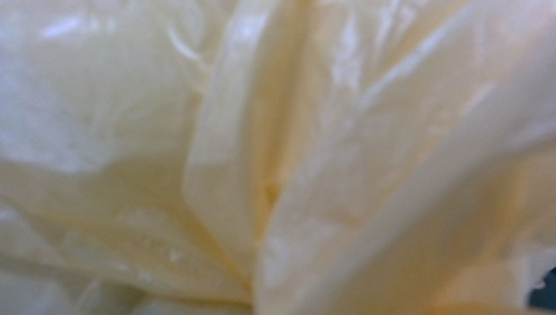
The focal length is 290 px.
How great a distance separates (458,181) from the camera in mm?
166
